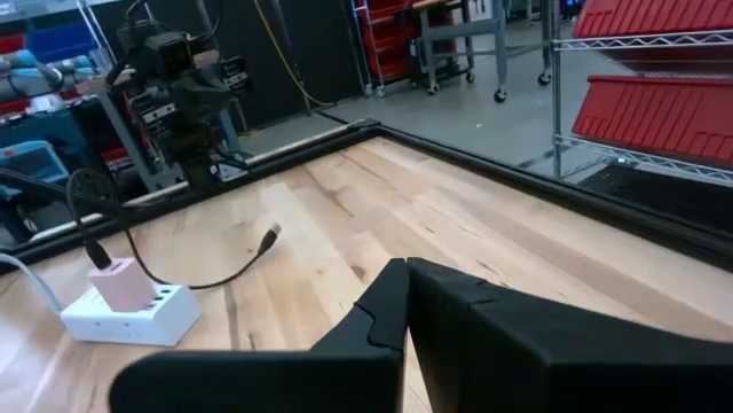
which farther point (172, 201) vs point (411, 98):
Point (411, 98)
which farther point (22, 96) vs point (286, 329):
Point (22, 96)
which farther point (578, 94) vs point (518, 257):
Point (578, 94)
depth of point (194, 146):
26.0 inches
